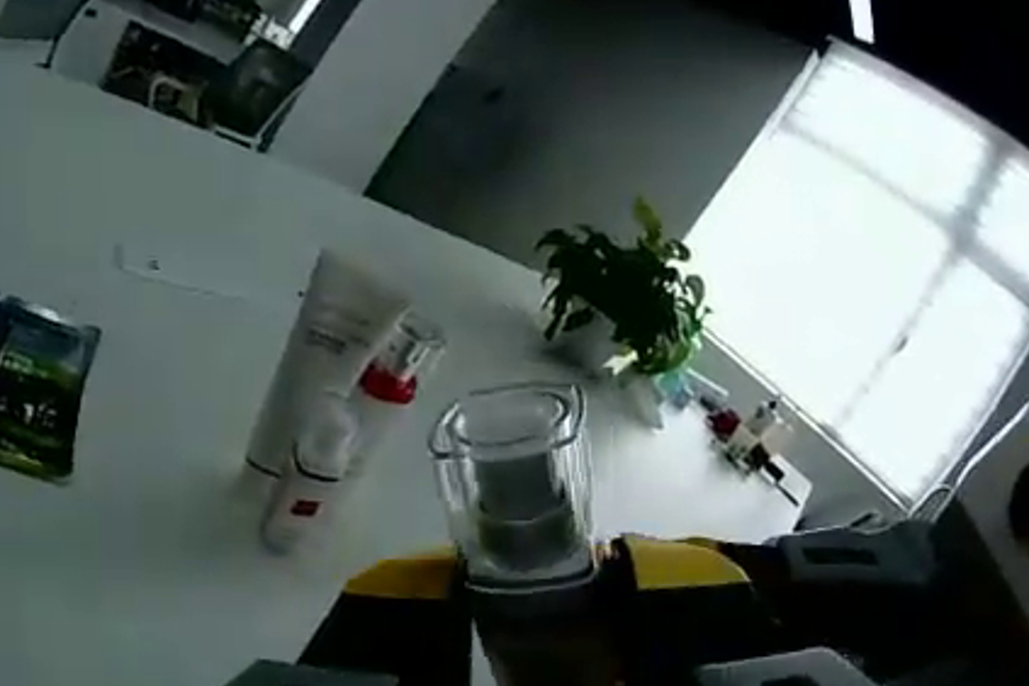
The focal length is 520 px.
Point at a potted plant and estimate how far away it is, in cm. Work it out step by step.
Position in the image: (616, 293)
Endpoints: (594, 230), (649, 375)
Span in the image = √((649 - 594)² + (375 - 230)²) = 155 px
True span ≈ 33.4 cm
Depth = focal length × true span / span in the image = 520 × 33.4 / 155 = 112.1 cm
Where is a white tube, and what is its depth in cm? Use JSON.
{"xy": [351, 307], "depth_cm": 26.7}
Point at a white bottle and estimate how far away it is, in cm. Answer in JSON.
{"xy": [315, 478], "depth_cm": 25.7}
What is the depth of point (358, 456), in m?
0.317
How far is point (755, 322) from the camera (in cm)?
234.4
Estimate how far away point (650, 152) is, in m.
2.763
